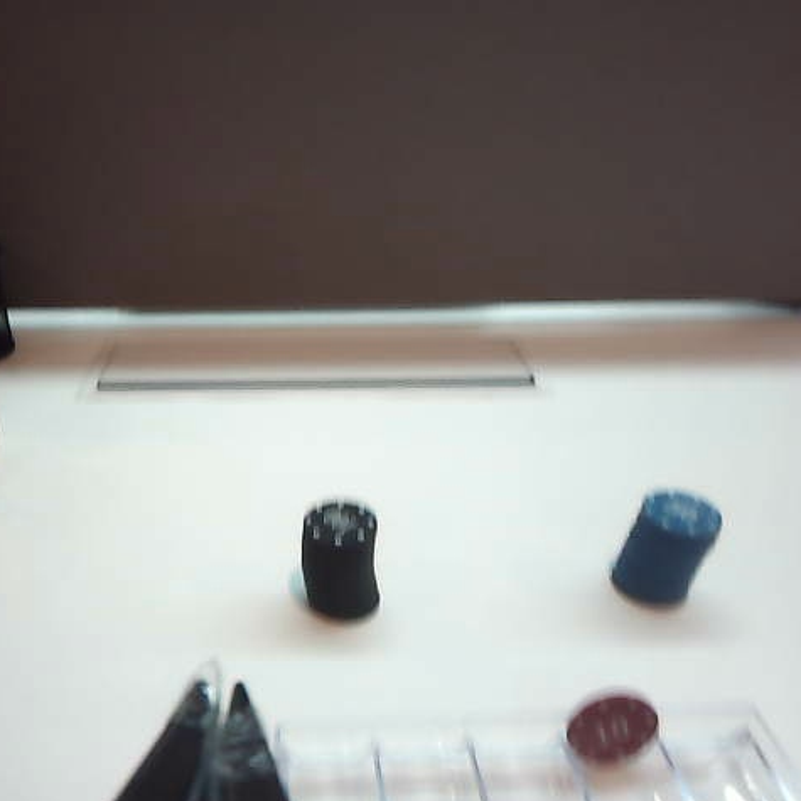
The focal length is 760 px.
- Side offset from my fingertips to the box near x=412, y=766 (inches)? Round it. Answer in JSON. Positive means right.
- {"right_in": 2}
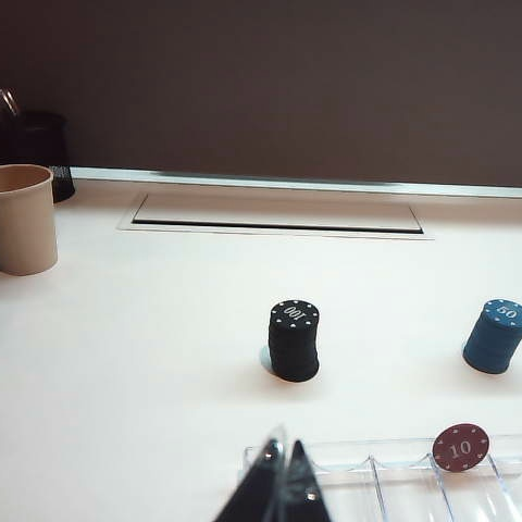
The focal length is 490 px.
- Side offset from my fingertips to the box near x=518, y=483 (inches)? Round it. Answer in JSON. Count right as positive.
- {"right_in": 5}
